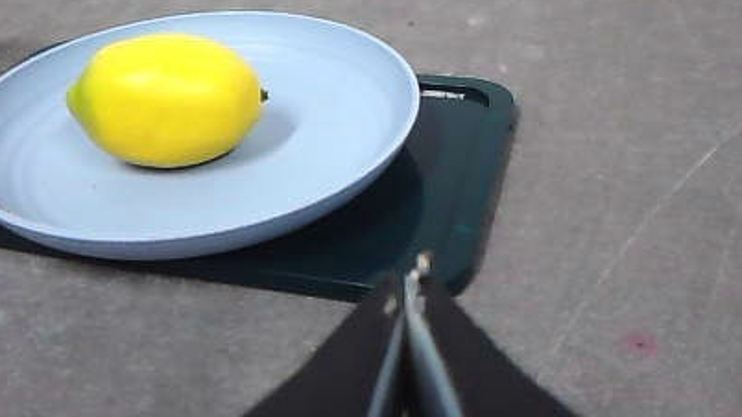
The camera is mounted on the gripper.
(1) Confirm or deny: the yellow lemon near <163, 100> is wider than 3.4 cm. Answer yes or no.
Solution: yes
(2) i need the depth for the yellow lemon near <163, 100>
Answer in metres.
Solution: 0.333 m
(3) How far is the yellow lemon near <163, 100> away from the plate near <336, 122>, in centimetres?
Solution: 8.5 cm
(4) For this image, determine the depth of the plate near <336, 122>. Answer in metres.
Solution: 0.387 m
